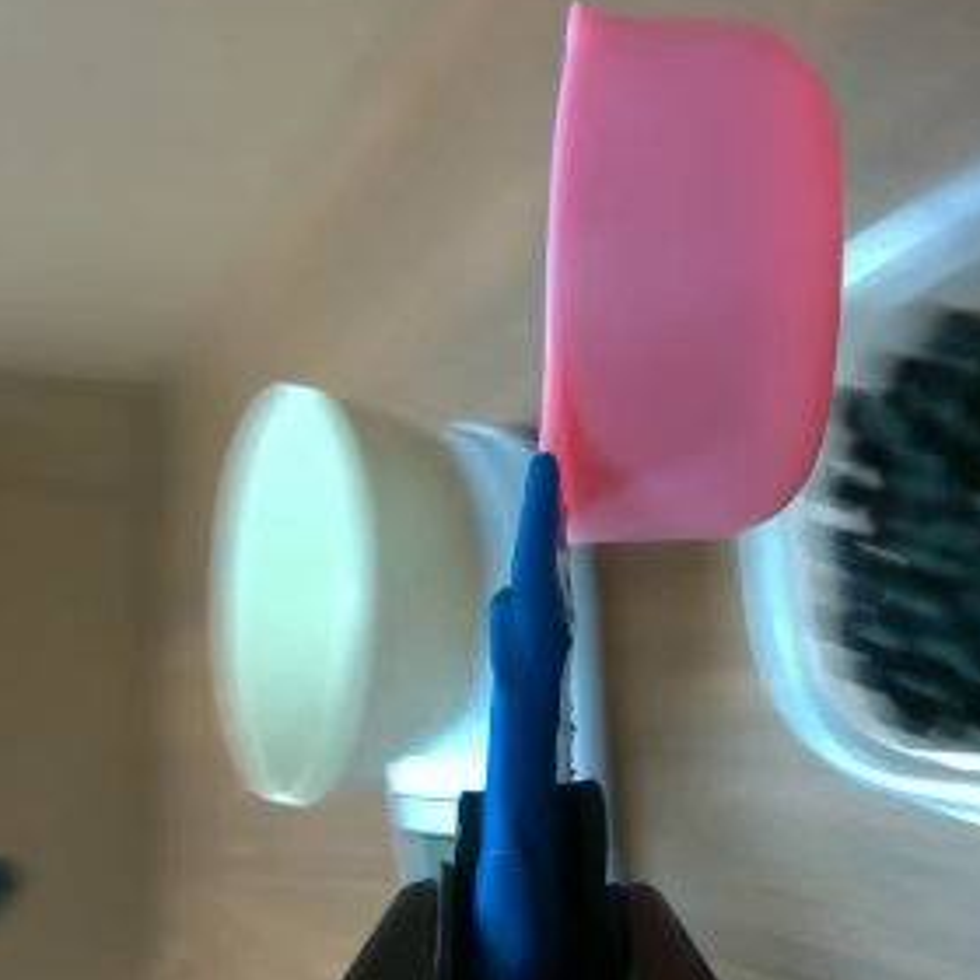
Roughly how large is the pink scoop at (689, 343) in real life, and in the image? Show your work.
Real span ≈ 6.1 cm
Edge pixels: (680, 535), (706, 21)
Apparent span = √((706 − 680)² + (535 − 21)²) = 515 px
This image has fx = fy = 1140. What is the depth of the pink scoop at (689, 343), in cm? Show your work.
Distance = focal length × real span / apparent span = 1140 × 6.1 / 515 = 13.5 cm
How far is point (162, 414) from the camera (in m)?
1.146
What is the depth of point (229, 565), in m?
0.531
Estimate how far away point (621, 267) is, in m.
0.131
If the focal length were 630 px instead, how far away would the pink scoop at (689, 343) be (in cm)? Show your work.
Distance = focal length × real span / apparent span = 630 × 6.1 / 515 = 7.5 cm
